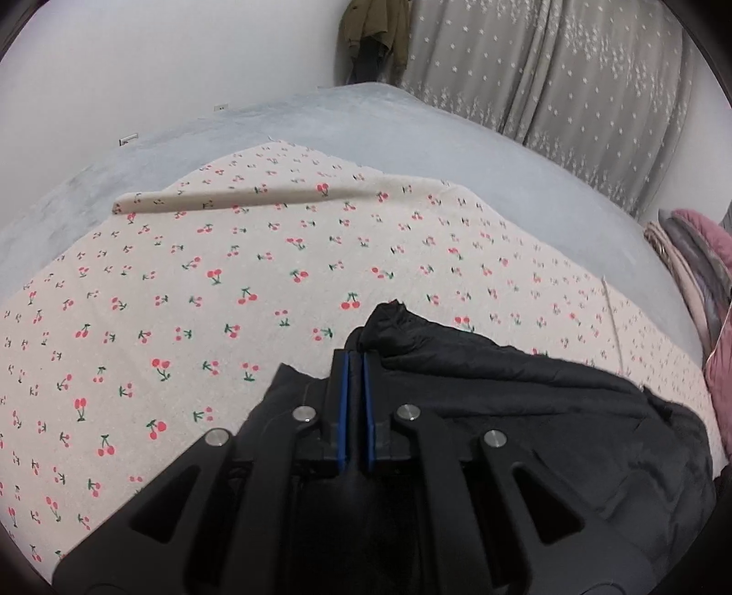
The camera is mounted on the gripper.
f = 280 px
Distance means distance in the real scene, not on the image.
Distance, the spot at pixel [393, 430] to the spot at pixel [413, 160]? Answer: roughly 0.464 metres
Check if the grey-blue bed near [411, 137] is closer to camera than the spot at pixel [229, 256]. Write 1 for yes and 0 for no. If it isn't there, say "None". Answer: 0
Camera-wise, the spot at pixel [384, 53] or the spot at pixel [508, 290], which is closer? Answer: the spot at pixel [508, 290]
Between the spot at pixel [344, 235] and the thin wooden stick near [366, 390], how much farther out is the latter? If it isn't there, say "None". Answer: None
